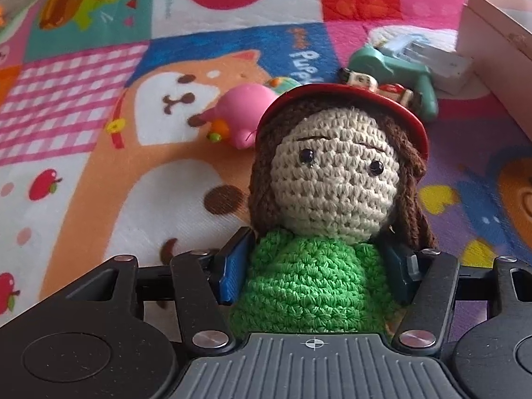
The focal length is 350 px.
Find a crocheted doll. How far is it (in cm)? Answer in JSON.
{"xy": [339, 167], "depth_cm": 12.1}
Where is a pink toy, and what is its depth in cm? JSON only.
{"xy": [240, 108], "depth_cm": 20.4}
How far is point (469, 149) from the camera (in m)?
0.220
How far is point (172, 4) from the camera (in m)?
0.364
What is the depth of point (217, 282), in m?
0.094
